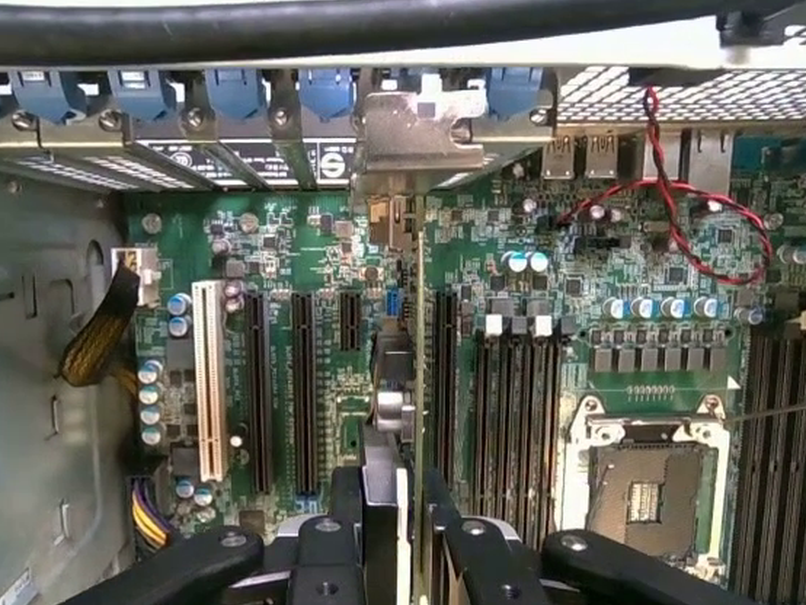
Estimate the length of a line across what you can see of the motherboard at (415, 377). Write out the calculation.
True size: about 27.5 cm
Edges: (140, 393), (754, 359)
Size in pixels = sqrt((754 - 140)^2 + (393 - 359)^2) = 615 px
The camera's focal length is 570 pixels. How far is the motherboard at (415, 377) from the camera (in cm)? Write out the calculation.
Distance = focal length * true size / size in pixels = 570 * 27.5 / 615 = 25.5 cm
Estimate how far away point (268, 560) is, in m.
0.102
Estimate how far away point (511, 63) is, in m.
0.094
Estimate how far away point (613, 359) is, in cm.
25.4
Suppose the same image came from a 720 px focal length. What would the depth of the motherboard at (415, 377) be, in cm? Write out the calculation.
Distance = focal length * true size / size in pixels = 720 * 27.5 / 615 = 32.2 cm
